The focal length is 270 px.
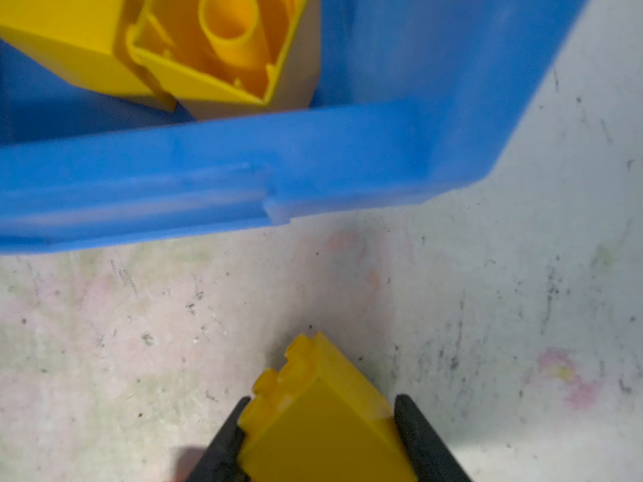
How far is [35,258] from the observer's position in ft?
0.342

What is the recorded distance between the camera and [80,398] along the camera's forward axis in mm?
104

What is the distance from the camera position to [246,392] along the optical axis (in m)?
0.104

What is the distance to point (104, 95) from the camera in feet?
0.326

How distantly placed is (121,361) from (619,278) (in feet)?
0.645

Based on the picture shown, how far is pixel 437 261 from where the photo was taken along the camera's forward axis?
107 mm

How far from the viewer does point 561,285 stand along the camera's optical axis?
0.354ft

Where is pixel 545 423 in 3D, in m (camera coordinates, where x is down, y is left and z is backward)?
(0.067, -0.088, -0.107)

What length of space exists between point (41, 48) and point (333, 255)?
10.4 centimetres

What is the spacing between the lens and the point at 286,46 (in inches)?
2.41

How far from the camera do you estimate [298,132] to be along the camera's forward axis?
5.1 cm

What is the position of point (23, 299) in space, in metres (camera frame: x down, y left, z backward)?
(0.021, 0.116, -0.104)

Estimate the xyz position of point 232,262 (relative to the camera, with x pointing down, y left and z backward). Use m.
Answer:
(0.008, 0.034, -0.105)

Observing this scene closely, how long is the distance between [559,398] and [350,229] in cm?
10.2

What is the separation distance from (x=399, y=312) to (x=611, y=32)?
13.0cm

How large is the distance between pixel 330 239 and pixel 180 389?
8.0 centimetres

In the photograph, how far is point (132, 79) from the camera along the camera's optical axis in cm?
8.1

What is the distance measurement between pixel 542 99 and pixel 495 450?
12.9 centimetres
